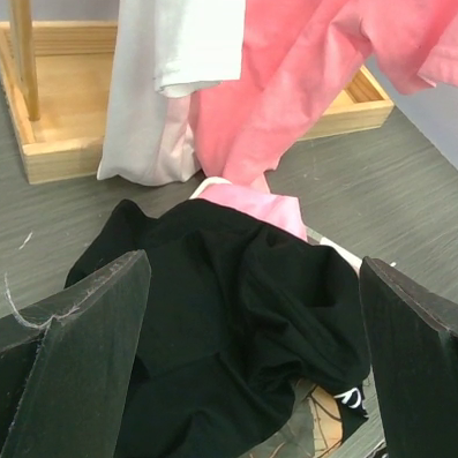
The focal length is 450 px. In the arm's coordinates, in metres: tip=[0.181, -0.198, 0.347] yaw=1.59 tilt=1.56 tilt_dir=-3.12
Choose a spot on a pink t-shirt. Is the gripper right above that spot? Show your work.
Pink t-shirt: pixel (427, 2)
Where the gripper would land: (167, 418)
Error right in the picture ≈ 0.135 m
Error up in the picture ≈ 0.262 m
Picture right, in the arm's axes = (cos(yaw), sin(yaw)) = (cos(1.59), sin(1.59)) = (-0.019, 1.000)
Picture up, in the arm's axes = (-sin(yaw), cos(yaw)) = (-1.000, -0.019)
Move = error right × picture right + error up × picture up = 0.135 × (-0.019, 1.000) + 0.262 × (-1.000, -0.019) = (-0.265, 0.130) m
Target = tip + move = (0.181, -0.198) + (-0.265, 0.130) = (-0.084, -0.068) m
Distance to move = √((-0.265)² + 0.130²) = 0.295 m
Lined up (within 0.02 m)? 0.295 ≥ 0.02, so no
